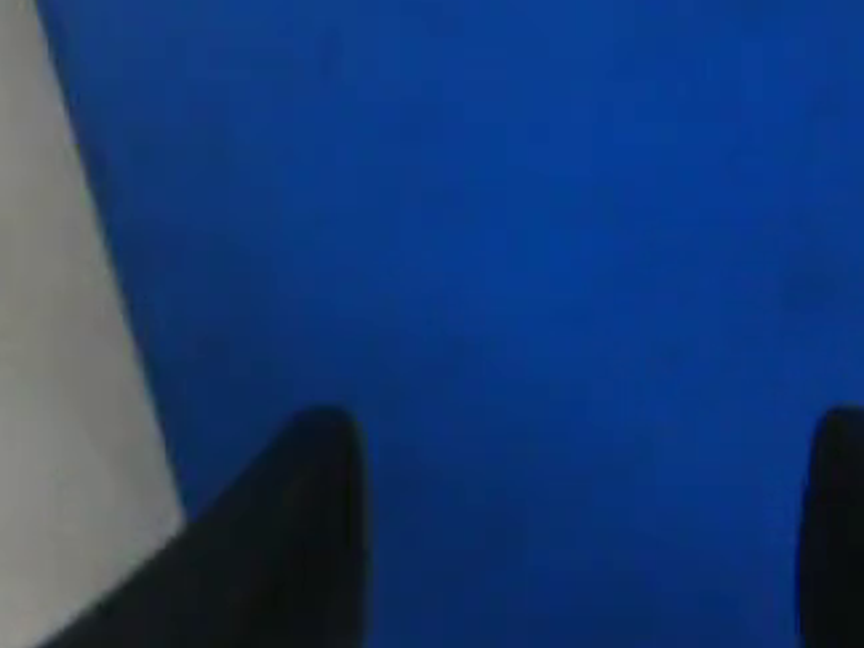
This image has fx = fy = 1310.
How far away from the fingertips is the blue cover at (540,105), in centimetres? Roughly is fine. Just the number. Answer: 9
